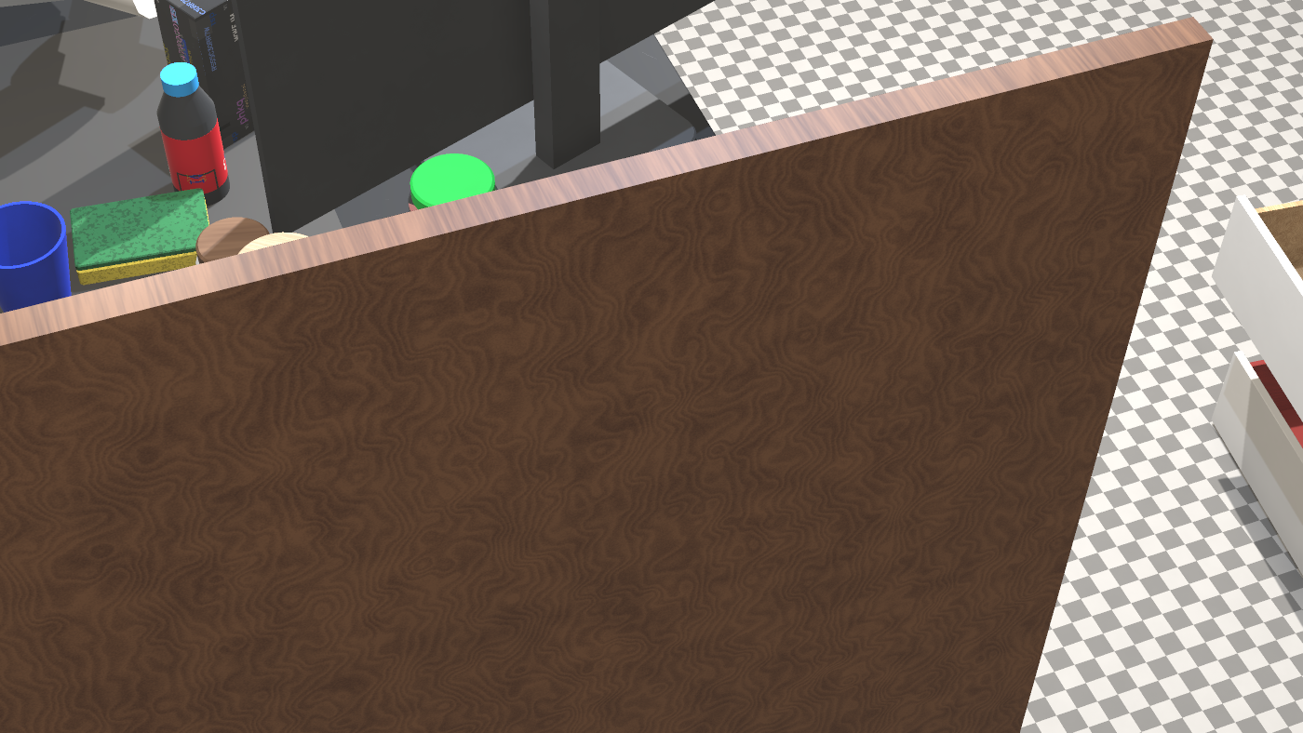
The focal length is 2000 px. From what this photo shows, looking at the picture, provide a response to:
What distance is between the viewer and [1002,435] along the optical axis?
1.24 meters

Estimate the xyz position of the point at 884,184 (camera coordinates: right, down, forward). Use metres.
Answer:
(0.120, -0.094, 1.029)

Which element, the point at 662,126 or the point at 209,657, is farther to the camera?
the point at 662,126

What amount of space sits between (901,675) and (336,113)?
62.6 cm

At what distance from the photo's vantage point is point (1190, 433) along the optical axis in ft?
9.31

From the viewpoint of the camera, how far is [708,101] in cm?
331.3

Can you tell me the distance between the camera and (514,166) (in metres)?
1.78

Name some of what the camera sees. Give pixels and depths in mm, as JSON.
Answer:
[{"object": "monitor", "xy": [440, 86], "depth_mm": 1656}, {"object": "bottle", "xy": [192, 134], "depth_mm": 1697}]

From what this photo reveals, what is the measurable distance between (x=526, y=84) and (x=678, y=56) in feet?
5.55

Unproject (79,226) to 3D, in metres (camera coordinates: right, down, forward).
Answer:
(-0.489, -0.120, 1.705)

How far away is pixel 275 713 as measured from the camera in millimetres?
1163

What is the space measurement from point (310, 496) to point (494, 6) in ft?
2.33

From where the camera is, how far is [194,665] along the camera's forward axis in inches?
43.40

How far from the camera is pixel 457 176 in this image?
1570mm

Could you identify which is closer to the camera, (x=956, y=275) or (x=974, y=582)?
(x=956, y=275)

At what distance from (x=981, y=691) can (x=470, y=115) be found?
0.65 metres

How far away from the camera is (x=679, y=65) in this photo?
3375 millimetres

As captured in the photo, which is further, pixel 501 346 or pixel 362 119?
pixel 362 119
